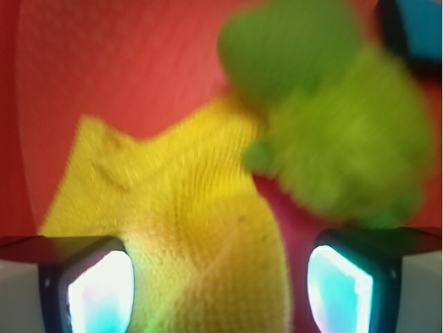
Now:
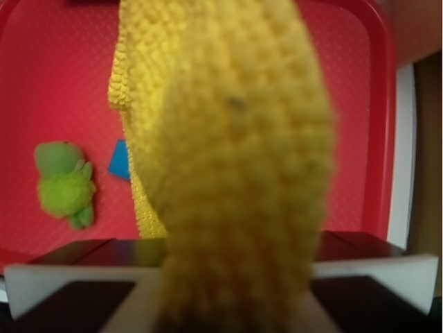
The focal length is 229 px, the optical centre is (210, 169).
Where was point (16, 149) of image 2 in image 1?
[126, 104]
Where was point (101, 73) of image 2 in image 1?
out of view
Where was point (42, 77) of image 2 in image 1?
out of view
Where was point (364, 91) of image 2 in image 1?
out of view
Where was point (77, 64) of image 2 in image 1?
out of view
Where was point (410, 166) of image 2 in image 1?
out of view
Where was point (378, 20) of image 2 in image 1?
out of view
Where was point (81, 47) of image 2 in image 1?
out of view
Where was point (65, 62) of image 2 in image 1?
out of view
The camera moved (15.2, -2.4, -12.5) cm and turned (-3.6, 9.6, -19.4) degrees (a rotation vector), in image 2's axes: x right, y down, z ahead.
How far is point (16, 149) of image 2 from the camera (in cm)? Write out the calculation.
Same point in image 1: (126, 104)
Lens distortion: too large to triangulate
Estimated depth ≈ 20.7 cm
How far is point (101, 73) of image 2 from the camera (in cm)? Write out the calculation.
Same point in image 1: out of view, so can't triangulate
Estimated depth ≈ 21.1 cm
